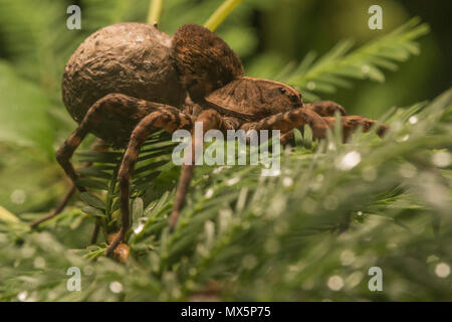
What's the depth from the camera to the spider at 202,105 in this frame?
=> 7.9 cm
